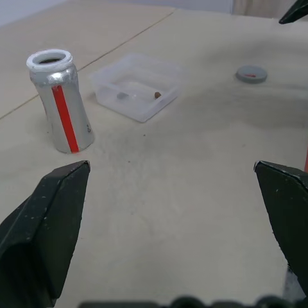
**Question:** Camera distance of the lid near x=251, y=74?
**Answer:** 0.418 metres

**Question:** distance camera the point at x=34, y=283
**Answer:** 0.062 metres

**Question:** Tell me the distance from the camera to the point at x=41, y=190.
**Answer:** 0.070 metres

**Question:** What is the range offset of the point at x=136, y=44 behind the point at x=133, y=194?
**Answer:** 0.278 metres

